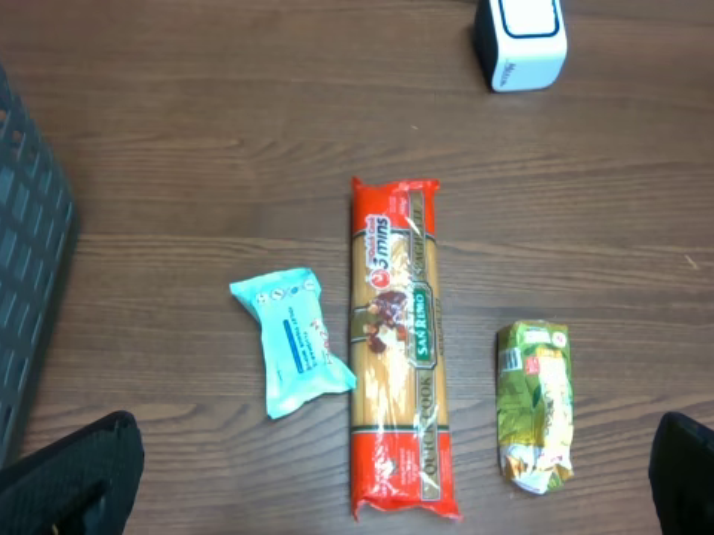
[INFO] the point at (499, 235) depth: 50.9 cm
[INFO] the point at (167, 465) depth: 40.2 cm
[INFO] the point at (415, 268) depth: 44.9 cm
